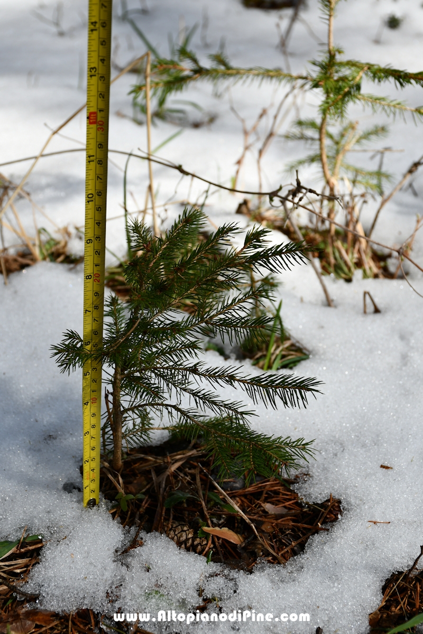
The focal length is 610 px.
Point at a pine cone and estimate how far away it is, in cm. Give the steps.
Position in the image: (186, 538)
Edge pixels: (170, 527), (203, 549)
Span in the image = sqrt((203 - 170)^2 + (549 - 527)^2) = 40 px
Actual span: about 3.4 cm
Distance from the camera = focal length * actual span / span in the image = 610 * 3.4 / 40 = 51.9 cm
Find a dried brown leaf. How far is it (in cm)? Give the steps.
Position in the image: (223, 534)
Edge pixels: (202, 527), (242, 540)
Span in the image = sqrt((242 - 202)^2 + (540 - 527)^2) = 42 px
Actual span: about 3.6 cm
Distance from the camera = focal length * actual span / span in the image = 610 * 3.6 / 42 = 52.3 cm
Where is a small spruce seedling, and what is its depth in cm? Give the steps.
Position in the image: (180, 338)
Edge pixels: (180, 216), (222, 473)
Span in the image = sqrt((222 - 180)^2 + (473 - 216)^2) = 260 px
Actual span: about 19.6 cm
Distance from the camera = focal length * actual span / span in the image = 610 * 19.6 / 260 = 46.0 cm
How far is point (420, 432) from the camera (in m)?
0.59
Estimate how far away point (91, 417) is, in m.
0.49
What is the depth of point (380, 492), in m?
0.54
